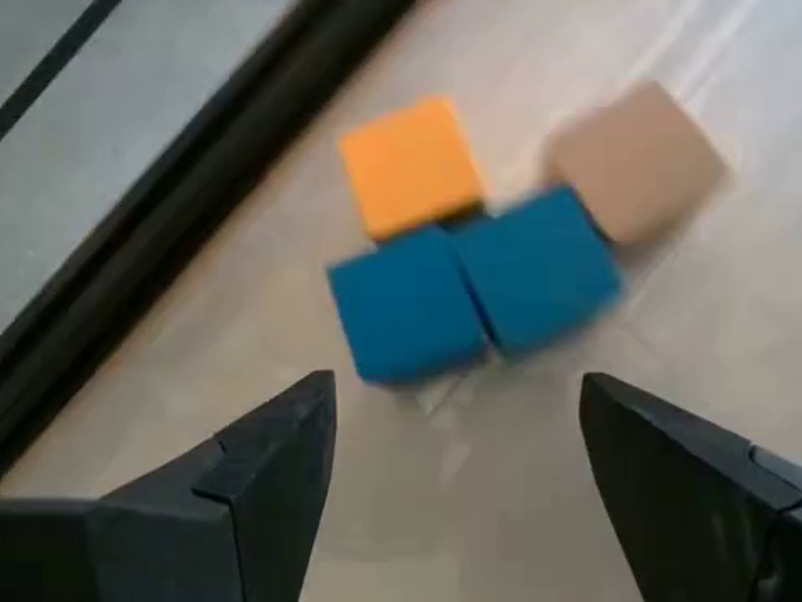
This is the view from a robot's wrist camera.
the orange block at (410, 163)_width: 0.03 m
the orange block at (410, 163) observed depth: 0.13 m
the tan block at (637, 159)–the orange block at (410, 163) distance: 0.05 m
